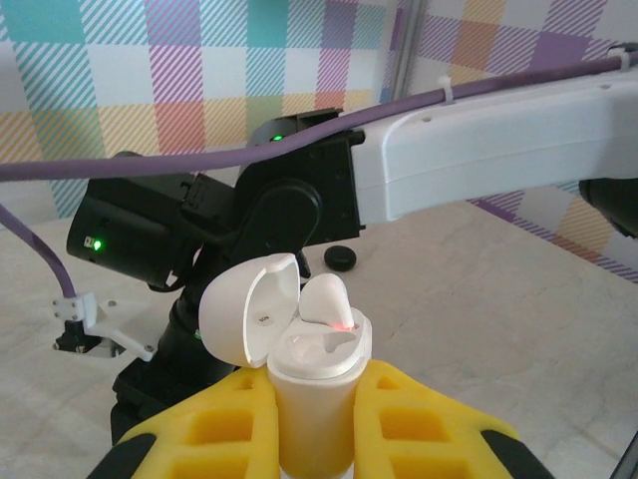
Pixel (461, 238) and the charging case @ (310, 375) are 27 in apart.
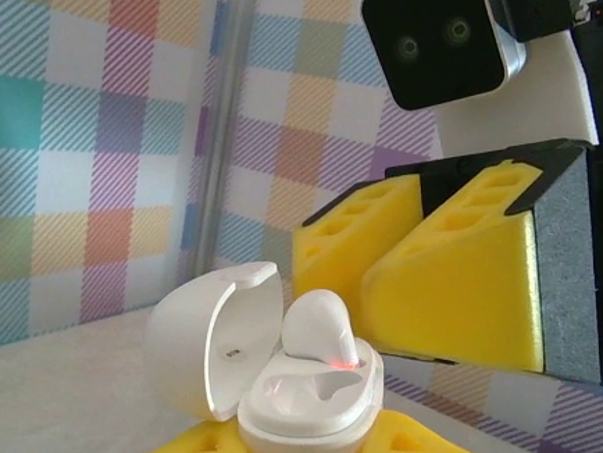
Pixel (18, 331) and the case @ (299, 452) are 31 in apart.
